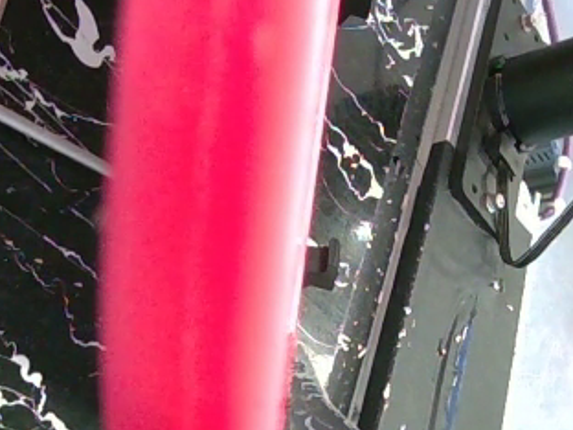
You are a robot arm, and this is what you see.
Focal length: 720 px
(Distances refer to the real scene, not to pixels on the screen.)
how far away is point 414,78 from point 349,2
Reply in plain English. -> They're about 7.8 centimetres apart.
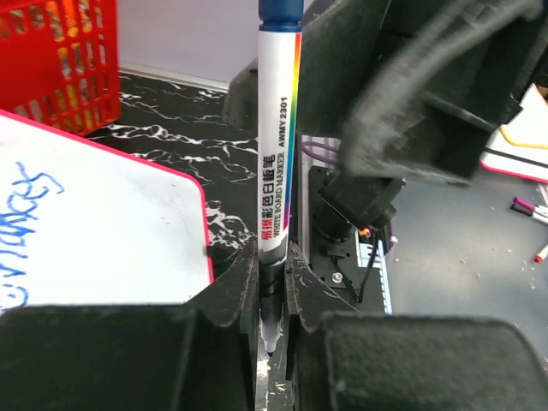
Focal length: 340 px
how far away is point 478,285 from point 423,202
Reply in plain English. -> They're about 15.6 centimetres apart.
